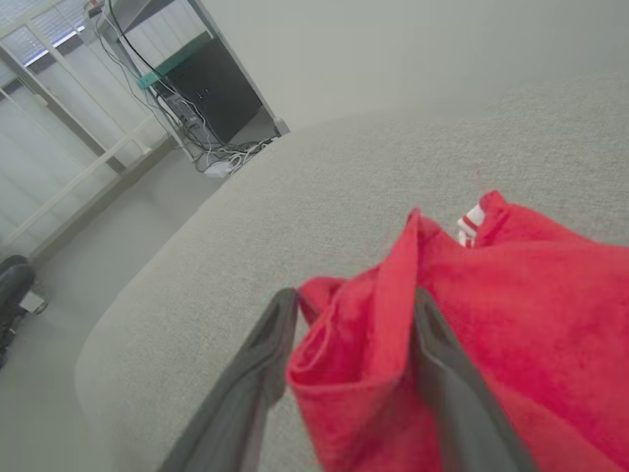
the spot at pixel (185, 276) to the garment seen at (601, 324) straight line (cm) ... 38.1
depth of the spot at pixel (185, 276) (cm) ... 40.4
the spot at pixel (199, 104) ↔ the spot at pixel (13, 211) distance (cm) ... 147.0
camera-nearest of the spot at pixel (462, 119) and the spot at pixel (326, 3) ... spot at pixel (462, 119)
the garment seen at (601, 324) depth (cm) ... 11.8
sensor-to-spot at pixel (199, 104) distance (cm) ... 212.6
